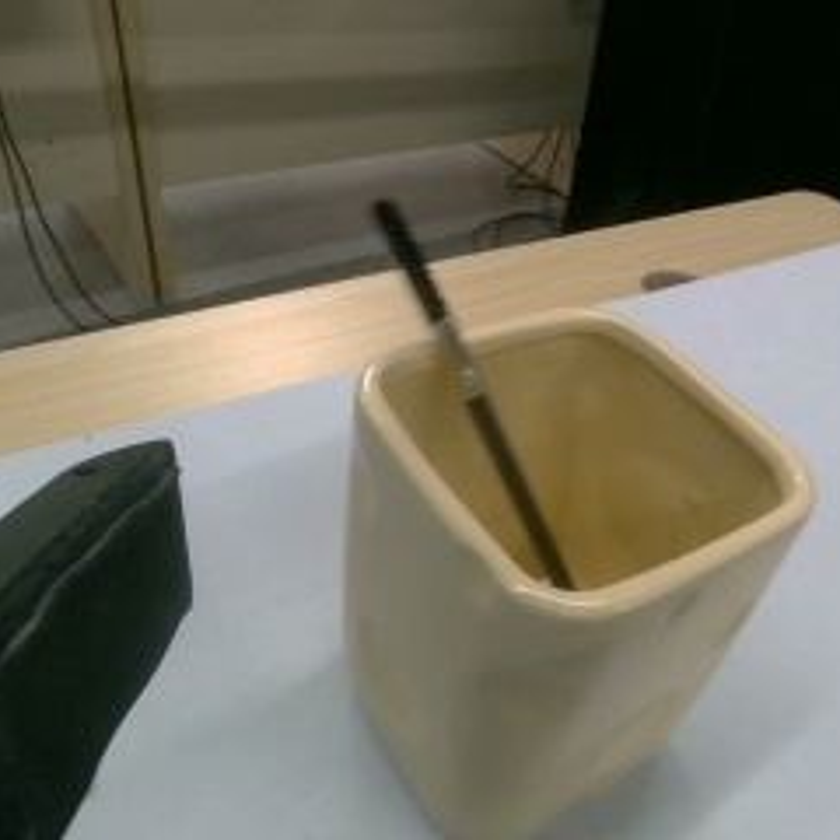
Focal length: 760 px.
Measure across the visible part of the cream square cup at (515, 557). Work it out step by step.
True size ≈ 12.4 cm
Edges: (389, 747), (657, 345)
Apparent size = √((657 - 389)² + (747 - 345)²) = 483 px
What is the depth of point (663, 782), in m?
0.218
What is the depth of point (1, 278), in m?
1.389
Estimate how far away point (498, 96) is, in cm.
167.3
